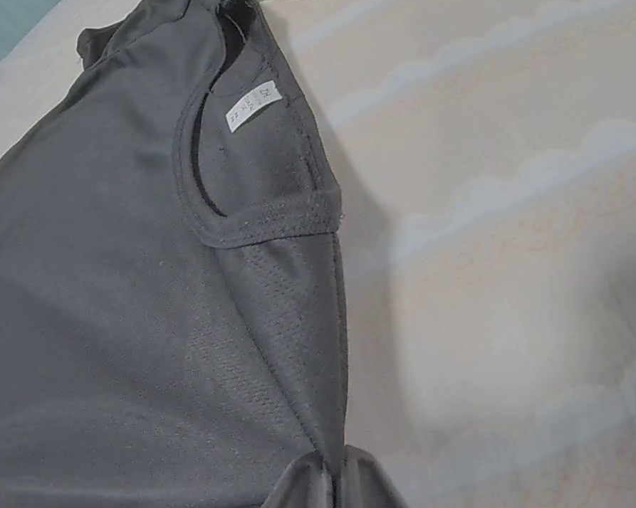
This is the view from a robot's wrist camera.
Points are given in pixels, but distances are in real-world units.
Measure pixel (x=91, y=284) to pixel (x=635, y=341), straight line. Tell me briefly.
Around 0.251 meters, point to point.

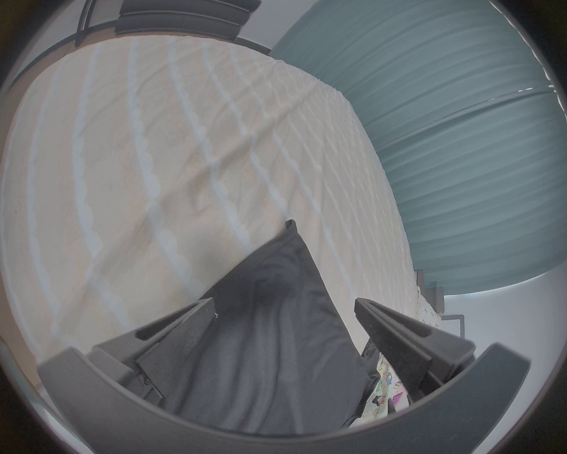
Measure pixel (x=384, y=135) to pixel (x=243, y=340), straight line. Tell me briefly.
Around 1.509 meters, point to point.

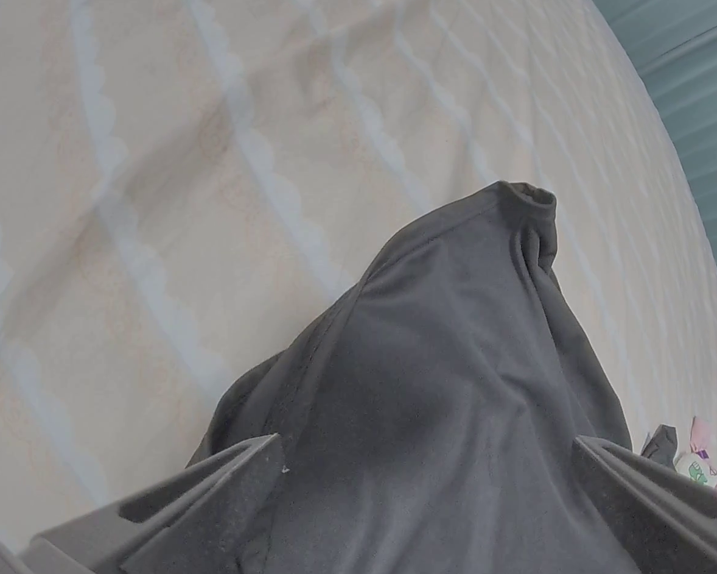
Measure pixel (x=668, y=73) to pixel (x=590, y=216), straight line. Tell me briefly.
Around 1.232 meters, point to point.

